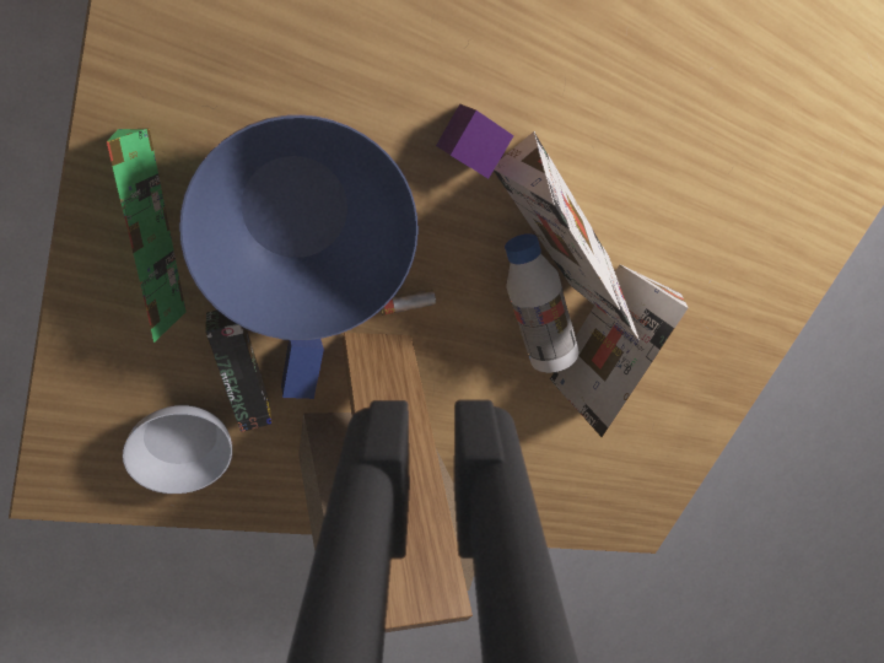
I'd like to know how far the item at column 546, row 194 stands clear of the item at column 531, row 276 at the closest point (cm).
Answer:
0.5 cm
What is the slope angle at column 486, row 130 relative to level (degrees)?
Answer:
0°
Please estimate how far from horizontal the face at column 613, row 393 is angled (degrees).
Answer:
90°
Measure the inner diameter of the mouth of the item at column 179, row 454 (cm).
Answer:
8.3 cm
